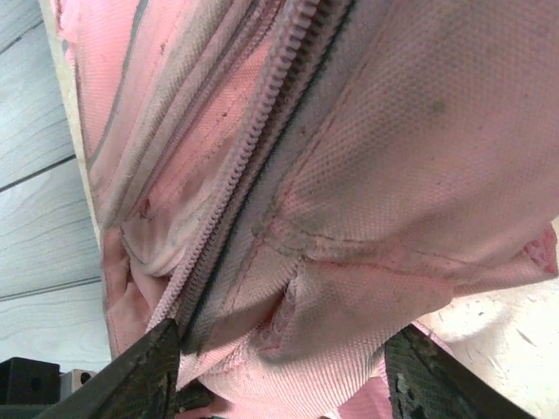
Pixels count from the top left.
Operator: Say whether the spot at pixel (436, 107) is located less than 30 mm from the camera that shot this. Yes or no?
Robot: No
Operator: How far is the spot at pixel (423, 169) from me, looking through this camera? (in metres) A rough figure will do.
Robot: Around 0.07 m
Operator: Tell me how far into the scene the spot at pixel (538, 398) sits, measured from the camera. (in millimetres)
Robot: Around 130 mm
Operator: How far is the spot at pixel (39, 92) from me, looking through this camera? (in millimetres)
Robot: Around 624 mm
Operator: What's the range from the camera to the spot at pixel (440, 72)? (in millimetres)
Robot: Around 63 mm
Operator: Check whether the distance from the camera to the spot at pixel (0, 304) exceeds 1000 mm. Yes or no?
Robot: No
